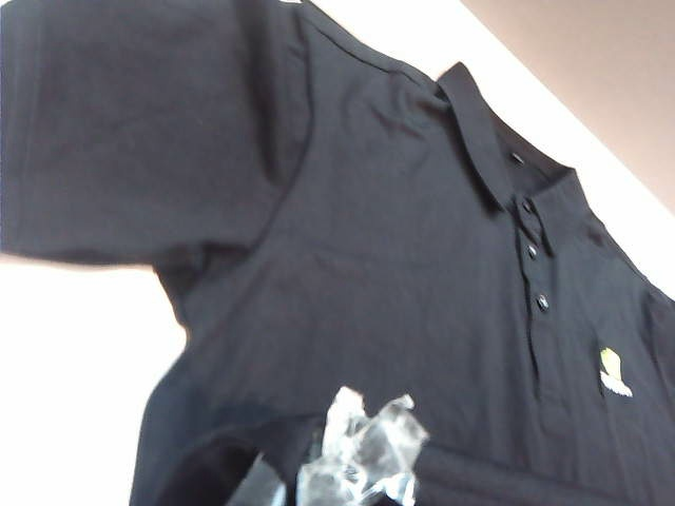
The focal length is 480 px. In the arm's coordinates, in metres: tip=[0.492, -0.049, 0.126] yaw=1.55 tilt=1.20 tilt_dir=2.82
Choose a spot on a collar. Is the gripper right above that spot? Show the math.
Collar: at (475, 138)
Where the gripper would land: (147, 491)
Error right in the picture ≈ 0.181 m
Error up in the picture ≈ 0.264 m
Picture right, in the arm's axes = (cos(yaw), sin(yaw)) = (cos(1.55), sin(1.55)) = (0.021, 1.000)
Picture up, in the arm's axes = (-sin(yaw), cos(yaw)) = (-1.000, 0.021)
Move = error right × picture right + error up × picture up = 0.181 × (0.021, 1.000) + 0.264 × (-1.000, 0.021) = (-0.260, 0.187) m
New position = tip + move = (0.492, -0.049) + (-0.260, 0.187) = (0.232, 0.138) m
Length of the move = √((-0.260)² + 0.187²) = 0.320 m
Lined up (within 0.02 m)? 0.320 ≥ 0.02, so no
